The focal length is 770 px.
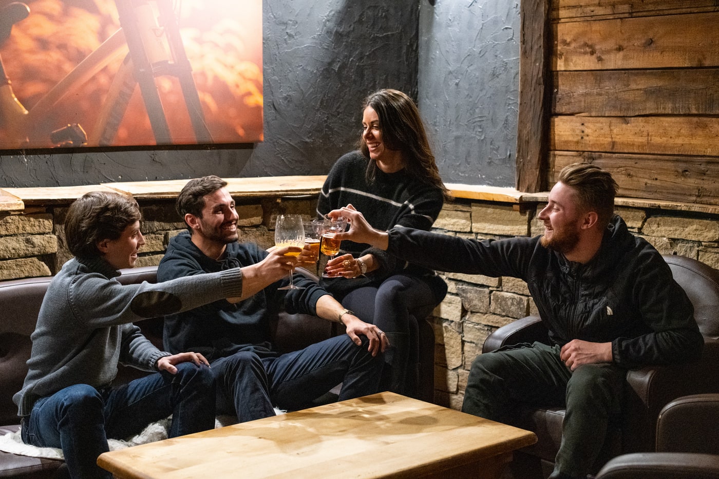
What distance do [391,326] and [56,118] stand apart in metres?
1.95

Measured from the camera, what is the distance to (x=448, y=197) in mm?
3488

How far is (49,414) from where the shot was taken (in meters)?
2.42

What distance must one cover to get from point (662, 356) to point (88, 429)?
73.9 inches

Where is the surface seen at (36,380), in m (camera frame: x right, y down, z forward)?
(-1.07, 0.47, 2.55)

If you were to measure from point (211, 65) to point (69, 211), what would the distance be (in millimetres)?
1778

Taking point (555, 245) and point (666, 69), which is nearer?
point (555, 245)

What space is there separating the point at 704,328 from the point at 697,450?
0.84 m

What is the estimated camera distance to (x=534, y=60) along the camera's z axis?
13.1ft

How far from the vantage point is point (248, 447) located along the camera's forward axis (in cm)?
213

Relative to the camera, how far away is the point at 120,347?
2789mm

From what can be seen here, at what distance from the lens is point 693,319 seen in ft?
8.63

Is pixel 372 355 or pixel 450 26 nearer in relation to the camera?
pixel 372 355

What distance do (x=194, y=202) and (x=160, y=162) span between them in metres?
1.13

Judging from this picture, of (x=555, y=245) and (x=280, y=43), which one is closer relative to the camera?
(x=555, y=245)

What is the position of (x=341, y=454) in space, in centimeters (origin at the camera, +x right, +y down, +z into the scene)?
(-5, 58, 208)

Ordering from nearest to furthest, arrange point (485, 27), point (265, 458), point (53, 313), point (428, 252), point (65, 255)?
point (265, 458)
point (53, 313)
point (428, 252)
point (65, 255)
point (485, 27)

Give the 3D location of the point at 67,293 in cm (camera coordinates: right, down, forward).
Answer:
(-95, 18, 250)

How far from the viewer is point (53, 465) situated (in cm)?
243

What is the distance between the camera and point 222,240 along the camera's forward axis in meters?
3.09

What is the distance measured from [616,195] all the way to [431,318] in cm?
137

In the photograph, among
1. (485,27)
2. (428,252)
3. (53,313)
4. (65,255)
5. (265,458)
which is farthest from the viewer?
(485,27)

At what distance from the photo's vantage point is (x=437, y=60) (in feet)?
15.1
